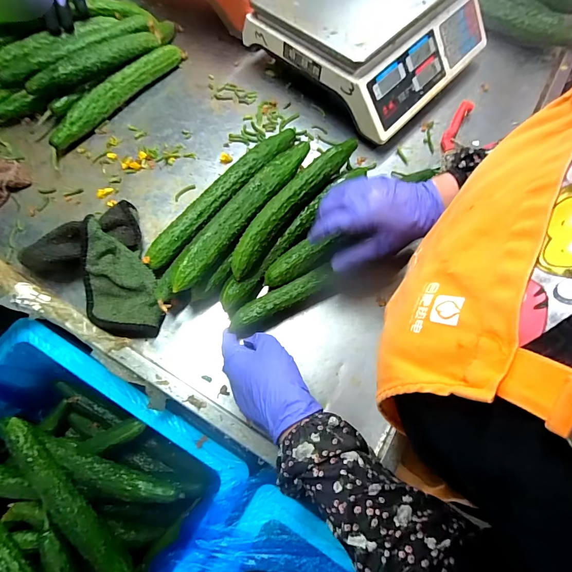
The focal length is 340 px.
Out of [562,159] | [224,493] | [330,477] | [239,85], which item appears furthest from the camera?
[239,85]

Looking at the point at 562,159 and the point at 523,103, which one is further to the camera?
the point at 523,103

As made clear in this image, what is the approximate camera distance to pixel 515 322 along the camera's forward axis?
168 millimetres

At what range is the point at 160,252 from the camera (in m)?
0.447

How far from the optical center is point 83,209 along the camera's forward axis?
0.509m

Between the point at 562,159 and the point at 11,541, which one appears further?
the point at 11,541

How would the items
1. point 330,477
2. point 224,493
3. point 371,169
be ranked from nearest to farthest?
point 330,477 < point 224,493 < point 371,169

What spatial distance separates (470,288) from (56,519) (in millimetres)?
547

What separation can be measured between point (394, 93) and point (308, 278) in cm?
33.5

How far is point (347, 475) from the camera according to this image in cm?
28.1

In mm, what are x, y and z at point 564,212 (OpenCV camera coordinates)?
(145, -38, 177)

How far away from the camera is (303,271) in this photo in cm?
45.7

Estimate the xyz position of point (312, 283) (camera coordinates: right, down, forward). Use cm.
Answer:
(3.5, -0.4, 44.0)

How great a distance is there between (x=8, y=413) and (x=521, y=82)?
1035 millimetres

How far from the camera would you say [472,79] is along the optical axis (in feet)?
2.087

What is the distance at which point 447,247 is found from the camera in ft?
0.766

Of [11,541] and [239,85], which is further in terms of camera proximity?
[239,85]

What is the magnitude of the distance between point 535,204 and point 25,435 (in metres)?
0.590

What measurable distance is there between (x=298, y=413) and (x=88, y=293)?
305 millimetres

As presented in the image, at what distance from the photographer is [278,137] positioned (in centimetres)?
52.7

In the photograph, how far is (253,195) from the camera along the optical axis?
0.448m

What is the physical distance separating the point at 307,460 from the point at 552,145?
0.925ft

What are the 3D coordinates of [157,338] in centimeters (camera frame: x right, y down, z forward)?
(-16.8, 6.9, 44.3)
